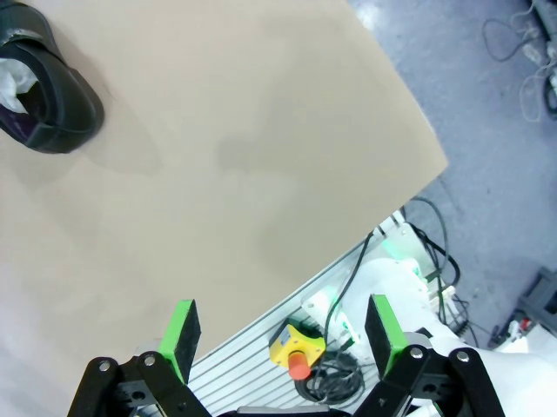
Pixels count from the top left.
the yellow emergency button at (296,348) vs the spot at pixel (250,149) farther: the yellow emergency button at (296,348)
closer to viewer the spot at pixel (511,148) vs the lone shoe at (43,96): the lone shoe at (43,96)
viewer distance to the spot at pixel (417,357): 84 mm
